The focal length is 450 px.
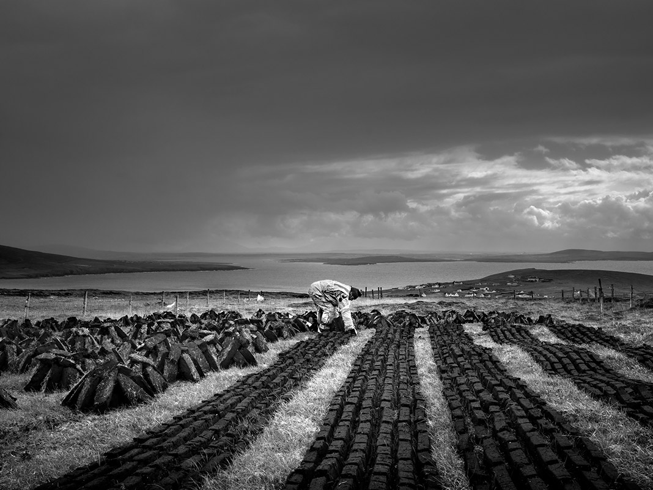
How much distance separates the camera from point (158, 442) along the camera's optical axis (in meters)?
6.37

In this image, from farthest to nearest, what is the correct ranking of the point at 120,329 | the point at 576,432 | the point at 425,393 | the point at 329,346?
the point at 120,329 > the point at 329,346 > the point at 425,393 > the point at 576,432

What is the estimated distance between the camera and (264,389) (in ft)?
30.5

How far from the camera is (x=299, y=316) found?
23.1 metres

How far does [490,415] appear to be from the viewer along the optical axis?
7.25 m

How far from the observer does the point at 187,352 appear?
38.9 ft

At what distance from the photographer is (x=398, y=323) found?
22792mm

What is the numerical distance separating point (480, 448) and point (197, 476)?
3760mm

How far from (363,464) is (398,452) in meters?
0.55

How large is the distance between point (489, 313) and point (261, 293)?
38123 millimetres

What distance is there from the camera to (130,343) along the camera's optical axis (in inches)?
532

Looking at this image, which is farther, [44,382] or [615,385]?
[44,382]

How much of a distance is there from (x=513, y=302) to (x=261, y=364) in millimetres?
32181

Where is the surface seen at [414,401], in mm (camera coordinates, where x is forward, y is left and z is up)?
(8413, -1655, -2935)

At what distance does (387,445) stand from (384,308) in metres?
29.3

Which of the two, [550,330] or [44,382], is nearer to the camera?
[44,382]

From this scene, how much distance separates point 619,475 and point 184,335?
13334 mm

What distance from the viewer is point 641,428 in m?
6.81

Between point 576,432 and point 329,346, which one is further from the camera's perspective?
point 329,346

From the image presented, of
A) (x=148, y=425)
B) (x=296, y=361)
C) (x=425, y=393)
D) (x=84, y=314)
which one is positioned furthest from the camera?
(x=84, y=314)

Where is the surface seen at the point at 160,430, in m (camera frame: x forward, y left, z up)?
(6.94, 2.54, -2.84)

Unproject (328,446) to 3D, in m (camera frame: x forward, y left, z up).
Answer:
(6.02, -0.03, -2.70)

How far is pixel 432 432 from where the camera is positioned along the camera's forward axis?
6.92 metres
